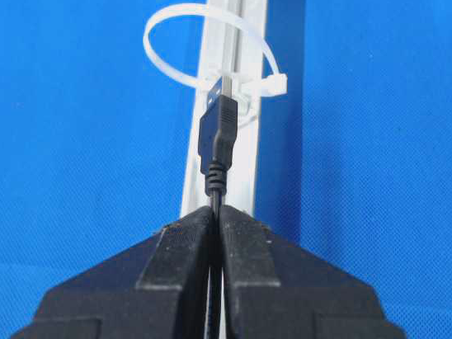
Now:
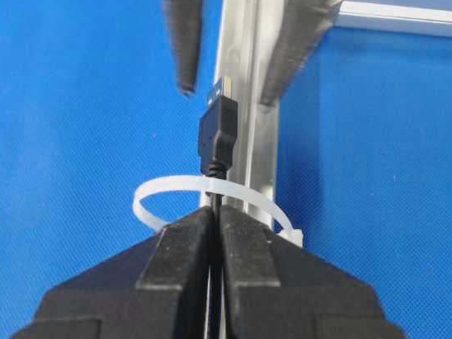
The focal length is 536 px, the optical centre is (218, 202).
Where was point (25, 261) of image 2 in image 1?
[50, 122]
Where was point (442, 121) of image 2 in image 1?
[414, 12]
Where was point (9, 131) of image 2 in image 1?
[32, 20]
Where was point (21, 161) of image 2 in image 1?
[44, 43]
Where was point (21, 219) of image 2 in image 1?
[46, 89]
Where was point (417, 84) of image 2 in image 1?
out of view
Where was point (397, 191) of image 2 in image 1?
[373, 68]
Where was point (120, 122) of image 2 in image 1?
[129, 12]
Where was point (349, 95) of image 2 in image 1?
out of view
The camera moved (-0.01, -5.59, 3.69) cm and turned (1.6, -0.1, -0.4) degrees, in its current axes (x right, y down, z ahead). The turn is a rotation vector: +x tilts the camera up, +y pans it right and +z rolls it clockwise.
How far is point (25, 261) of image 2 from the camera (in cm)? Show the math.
In image 1: (50, 122)
Lens distortion: small
Without the rotation = (50, 122) rotated by (-1.6, 0.1, 0.4) degrees = (52, 136)
Disparity in y = 136 − 261 = -125 px
Pixels from centre = 136 − 202 = -66 px
Depth = (focal length × move down − pixels from centre × move ahead) ÷ disparity = (536 × (-5.59) − (-66) × 3.69) ÷ (-125) = (-2996.24 − (-243.54)) ÷ (-125) = -2752.7 ÷ (-125) = 22.0 cm
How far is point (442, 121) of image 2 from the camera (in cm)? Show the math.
In image 1: (414, 12)
Lens distortion: small
Without the rotation = (414, 12) rotated by (-1.6, 0.1, 0.4) degrees = (414, 30)
Disparity in y = 30 − 121 = -91 px
Pixels from centre = 30 − 202 = -172 px
Depth = (focal length × move down − pixels from centre × move ahead) ÷ disparity = (536 × (-5.59) − (-172) × 3.69) ÷ (-91) = (-2996.24 − (-634.68)) ÷ (-91) = -2361.56 ÷ (-91) = 26.0 cm
